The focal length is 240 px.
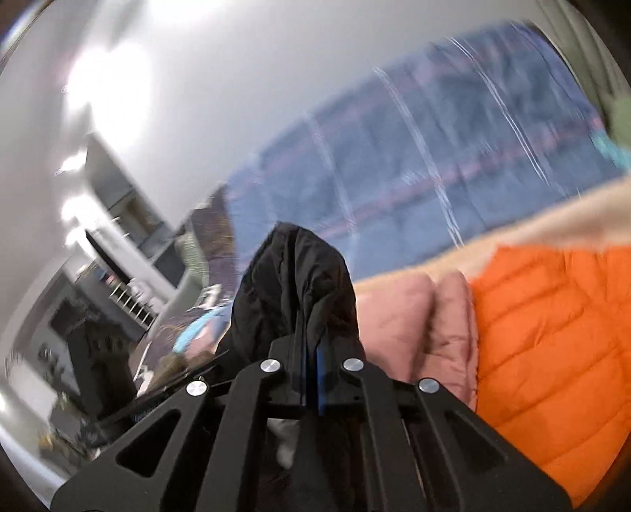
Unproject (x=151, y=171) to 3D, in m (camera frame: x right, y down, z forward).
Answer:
(-1.166, -0.622, 1.380)

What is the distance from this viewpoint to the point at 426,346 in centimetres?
22.3

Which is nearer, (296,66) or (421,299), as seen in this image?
(421,299)

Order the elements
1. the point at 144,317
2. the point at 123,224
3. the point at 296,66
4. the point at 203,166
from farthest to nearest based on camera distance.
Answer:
the point at 144,317
the point at 123,224
the point at 203,166
the point at 296,66

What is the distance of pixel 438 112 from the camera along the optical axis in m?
0.56

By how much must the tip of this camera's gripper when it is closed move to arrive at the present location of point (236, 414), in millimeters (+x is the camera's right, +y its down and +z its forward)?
(-22, 7, -75)

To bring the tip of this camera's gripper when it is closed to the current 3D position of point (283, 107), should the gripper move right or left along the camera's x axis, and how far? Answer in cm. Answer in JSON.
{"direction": "left", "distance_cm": 13.0}

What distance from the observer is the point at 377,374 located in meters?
0.07

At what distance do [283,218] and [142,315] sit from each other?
12.567ft

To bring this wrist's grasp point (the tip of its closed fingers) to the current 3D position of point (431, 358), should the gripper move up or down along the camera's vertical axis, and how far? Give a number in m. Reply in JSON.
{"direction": "down", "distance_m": 0.062}

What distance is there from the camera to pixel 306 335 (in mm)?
103

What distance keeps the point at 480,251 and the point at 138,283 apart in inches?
148.50

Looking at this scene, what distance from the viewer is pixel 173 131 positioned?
1125 millimetres

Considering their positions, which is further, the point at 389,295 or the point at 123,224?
the point at 123,224

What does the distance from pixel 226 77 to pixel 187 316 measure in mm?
1165

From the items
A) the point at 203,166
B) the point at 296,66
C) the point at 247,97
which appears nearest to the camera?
the point at 296,66

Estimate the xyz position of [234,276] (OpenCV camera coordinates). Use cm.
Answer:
(-38.2, 9.3, 113.5)

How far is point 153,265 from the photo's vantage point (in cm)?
274.3

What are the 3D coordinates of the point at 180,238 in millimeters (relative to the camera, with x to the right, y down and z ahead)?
(-910, -130, 1477)

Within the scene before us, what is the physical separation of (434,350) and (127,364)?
1.094 feet

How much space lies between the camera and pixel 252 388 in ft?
0.21

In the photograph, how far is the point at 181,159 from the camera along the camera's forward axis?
48.72 inches

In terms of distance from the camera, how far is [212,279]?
130.3 centimetres

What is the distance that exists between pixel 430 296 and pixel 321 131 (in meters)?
0.74

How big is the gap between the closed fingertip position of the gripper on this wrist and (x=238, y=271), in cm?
101.9

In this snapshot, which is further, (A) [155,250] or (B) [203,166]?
(A) [155,250]

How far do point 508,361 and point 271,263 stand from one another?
217mm
